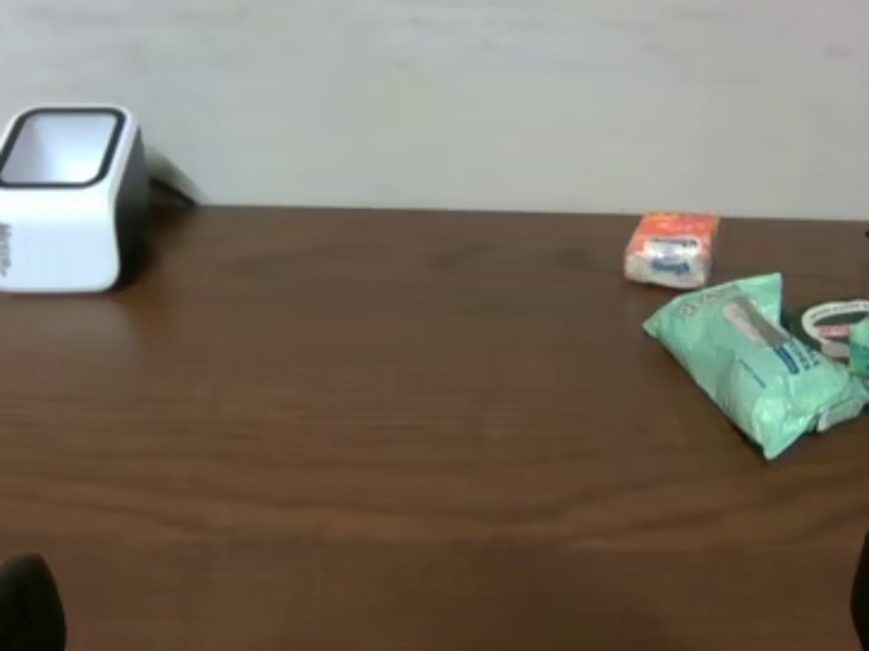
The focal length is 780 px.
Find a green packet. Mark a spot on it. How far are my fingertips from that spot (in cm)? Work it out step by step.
Where the fingertips would meet: at (438, 614), depth ≈ 9.5 cm
Green packet: at (779, 388), depth ≈ 36.5 cm
Ahead = object depth - fingertip depth = 36.5 - 9.5 = 27.0 cm
Right of the fingertips ≈ 16.0 cm
Down from the fingertips ≈ -0.7 cm
Distance = √(ahead² + right² + down²) = √(27.0² + 16.0² + (-0.7)²) = 31.4 cm
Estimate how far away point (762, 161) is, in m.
0.594
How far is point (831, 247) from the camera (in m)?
0.570
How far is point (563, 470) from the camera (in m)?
0.359
